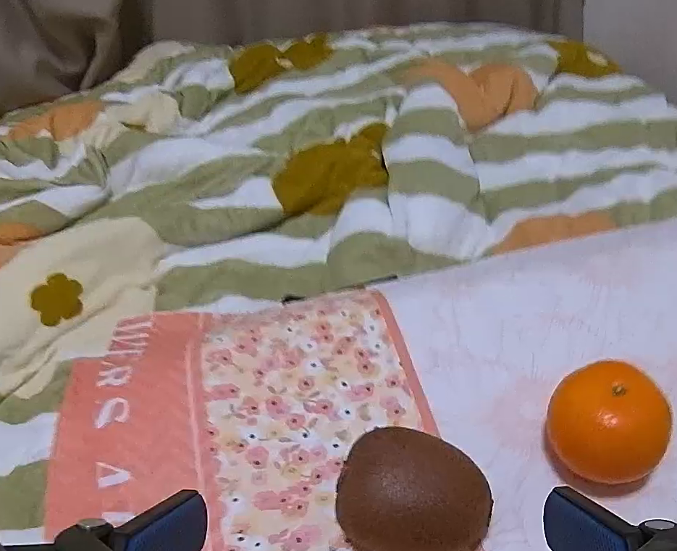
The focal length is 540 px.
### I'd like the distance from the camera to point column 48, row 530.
20.4cm

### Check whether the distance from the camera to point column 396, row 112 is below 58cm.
nope

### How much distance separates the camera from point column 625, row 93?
87.7cm

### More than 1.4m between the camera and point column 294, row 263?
nope

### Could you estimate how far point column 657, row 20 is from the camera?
97.6cm

